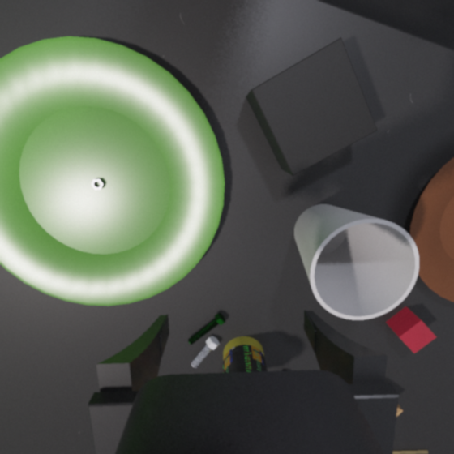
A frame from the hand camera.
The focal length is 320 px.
Query: For pointing straight at the bolt at pixel (x=207, y=327), is the needed shift up or down in the camera frame?
Result: down
Query: sideways move needed to align with the driver bit? I need it in m.
Result: right by 0.236 metres
Query: distance left right from fingers to the plate at pixel (x=116, y=140)? I need it in m.
Result: left by 0.107 metres
Query: What 3D move, in the hand's own frame, puts the fingertips on the box at pixel (x=312, y=109)? I need it in m.
Result: right by 0.063 metres, then up by 0.117 metres, then forward by 0.119 metres
